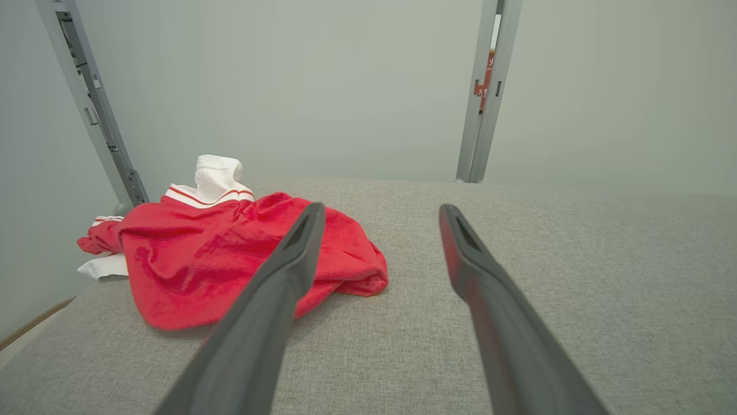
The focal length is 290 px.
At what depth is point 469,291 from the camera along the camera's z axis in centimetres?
7.8

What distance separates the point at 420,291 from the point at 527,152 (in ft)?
2.088

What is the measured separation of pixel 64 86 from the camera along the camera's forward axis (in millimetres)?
496

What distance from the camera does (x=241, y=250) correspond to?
0.264m

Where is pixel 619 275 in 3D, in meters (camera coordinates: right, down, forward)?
(0.254, 0.069, 0.281)

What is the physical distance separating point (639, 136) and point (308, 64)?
84.8 centimetres

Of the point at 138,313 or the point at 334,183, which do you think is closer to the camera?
the point at 138,313

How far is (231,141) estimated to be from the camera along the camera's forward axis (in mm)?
779

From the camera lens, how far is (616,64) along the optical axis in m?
0.614

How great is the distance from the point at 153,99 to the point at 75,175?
0.297m

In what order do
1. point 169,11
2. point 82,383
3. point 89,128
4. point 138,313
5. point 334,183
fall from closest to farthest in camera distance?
point 82,383, point 138,313, point 334,183, point 89,128, point 169,11

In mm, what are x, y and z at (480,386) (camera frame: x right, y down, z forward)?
(79, 126, 200)

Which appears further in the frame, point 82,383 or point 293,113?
point 293,113

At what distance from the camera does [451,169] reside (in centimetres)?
77.9

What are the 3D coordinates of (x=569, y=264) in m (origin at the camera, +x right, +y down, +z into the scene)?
(0.210, 0.060, 0.295)

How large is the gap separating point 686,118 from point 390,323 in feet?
3.083

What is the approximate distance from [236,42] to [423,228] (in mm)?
634

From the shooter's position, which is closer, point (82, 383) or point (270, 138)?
point (82, 383)

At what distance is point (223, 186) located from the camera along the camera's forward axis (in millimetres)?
330

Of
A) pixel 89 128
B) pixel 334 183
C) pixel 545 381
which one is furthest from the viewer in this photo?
pixel 89 128

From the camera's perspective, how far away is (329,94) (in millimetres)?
699

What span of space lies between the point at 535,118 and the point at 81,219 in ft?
3.388

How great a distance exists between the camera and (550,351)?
0.056 metres
